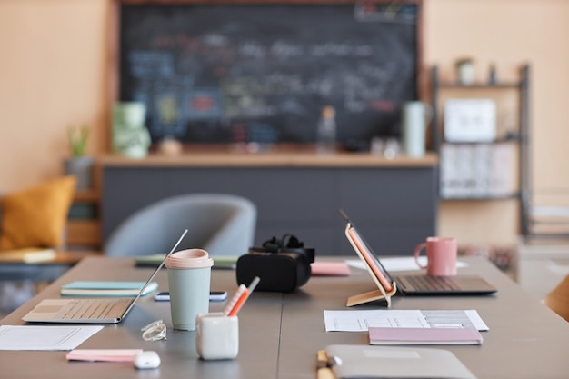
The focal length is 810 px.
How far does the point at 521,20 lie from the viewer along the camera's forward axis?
5.12 meters

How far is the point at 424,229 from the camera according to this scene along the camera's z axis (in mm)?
4723

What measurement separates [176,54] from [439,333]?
12.9ft

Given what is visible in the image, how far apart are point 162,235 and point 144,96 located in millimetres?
2034

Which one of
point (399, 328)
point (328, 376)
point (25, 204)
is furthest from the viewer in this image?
point (25, 204)

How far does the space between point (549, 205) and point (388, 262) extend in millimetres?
3091

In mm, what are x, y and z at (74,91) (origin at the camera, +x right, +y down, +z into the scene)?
(-1342, -626, 5152)

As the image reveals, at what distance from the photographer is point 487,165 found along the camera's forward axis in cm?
502

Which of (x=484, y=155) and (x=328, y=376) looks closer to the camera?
(x=328, y=376)

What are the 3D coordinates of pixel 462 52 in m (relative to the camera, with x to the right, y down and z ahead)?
(1.13, -0.87, 5.14)

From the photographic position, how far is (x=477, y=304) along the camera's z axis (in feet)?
5.92

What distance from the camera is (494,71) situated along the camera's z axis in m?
4.92

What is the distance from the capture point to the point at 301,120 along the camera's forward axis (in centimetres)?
515

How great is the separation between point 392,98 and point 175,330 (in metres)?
3.80

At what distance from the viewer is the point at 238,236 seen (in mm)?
3037

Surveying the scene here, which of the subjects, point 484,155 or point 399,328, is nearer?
point 399,328

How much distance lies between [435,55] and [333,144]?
857mm

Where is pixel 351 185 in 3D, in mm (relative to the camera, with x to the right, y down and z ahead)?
(389, -21, 4703)

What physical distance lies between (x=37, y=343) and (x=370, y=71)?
12.9 feet

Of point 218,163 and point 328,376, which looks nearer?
point 328,376

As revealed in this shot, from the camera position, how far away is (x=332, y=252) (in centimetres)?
468

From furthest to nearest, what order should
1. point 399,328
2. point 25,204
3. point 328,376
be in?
1. point 25,204
2. point 399,328
3. point 328,376

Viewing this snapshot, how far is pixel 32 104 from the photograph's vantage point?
16.9 feet
